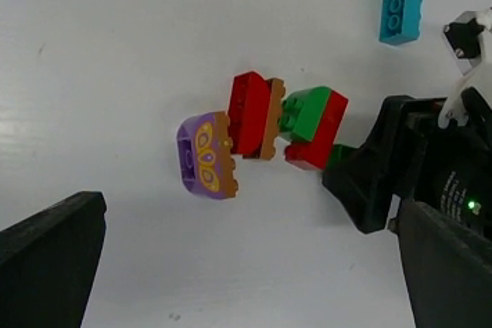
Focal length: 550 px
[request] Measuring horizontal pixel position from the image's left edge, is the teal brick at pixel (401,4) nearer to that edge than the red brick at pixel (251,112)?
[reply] no
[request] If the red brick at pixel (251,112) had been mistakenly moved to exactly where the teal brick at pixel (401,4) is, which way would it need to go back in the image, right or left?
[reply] left
